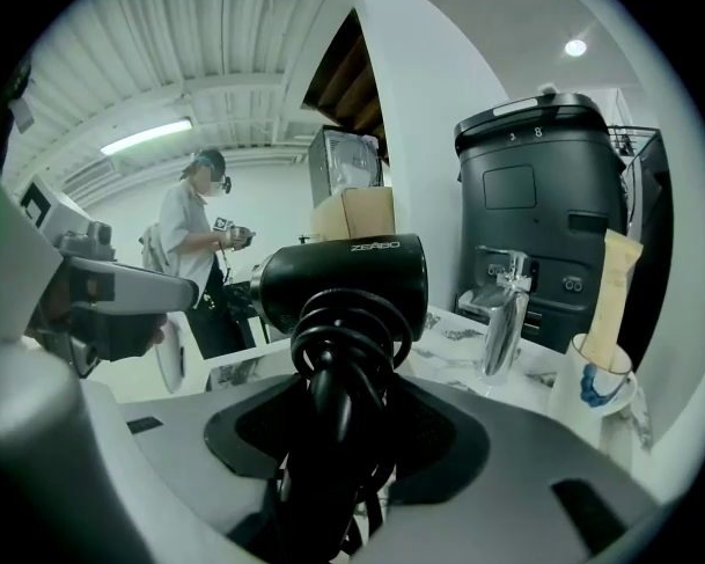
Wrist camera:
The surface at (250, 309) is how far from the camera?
63.3 centimeters
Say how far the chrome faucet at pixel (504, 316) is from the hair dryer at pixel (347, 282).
19.6 centimeters
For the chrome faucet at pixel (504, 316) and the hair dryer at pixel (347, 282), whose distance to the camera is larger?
the chrome faucet
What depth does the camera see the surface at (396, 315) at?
9.7 centimeters
